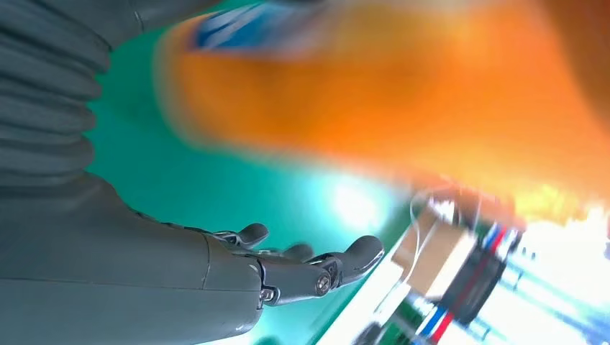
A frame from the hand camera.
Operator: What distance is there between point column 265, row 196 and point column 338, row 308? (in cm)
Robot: 43.6 cm
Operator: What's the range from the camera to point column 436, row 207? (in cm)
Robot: 83.0 cm
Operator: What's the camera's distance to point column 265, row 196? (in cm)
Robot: 40.1 cm
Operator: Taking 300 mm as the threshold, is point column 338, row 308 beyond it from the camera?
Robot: yes
